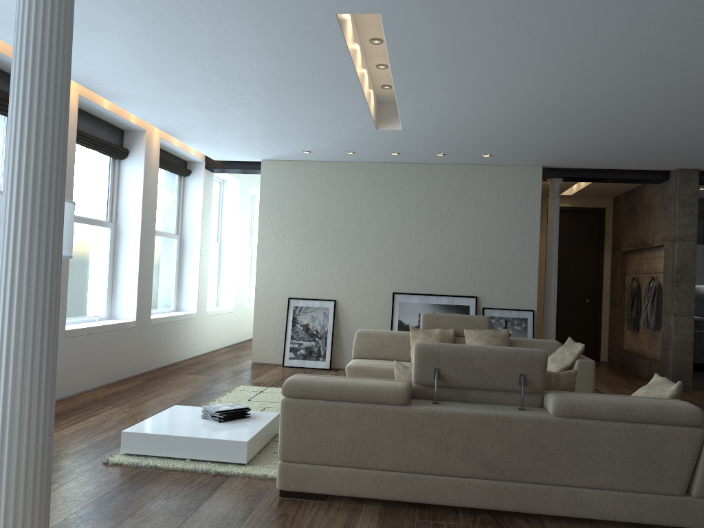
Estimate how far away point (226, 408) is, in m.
4.767
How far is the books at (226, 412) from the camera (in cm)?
475.5
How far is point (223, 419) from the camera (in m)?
4.749
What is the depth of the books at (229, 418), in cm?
475.4
